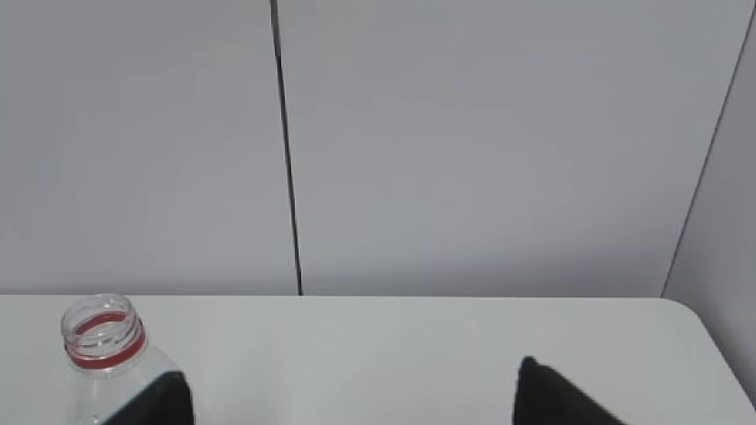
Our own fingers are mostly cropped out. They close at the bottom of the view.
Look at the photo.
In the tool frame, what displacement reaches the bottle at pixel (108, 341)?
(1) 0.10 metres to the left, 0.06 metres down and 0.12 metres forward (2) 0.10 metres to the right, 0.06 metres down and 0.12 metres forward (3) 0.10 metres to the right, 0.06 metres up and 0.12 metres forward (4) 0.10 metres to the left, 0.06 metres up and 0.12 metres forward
1
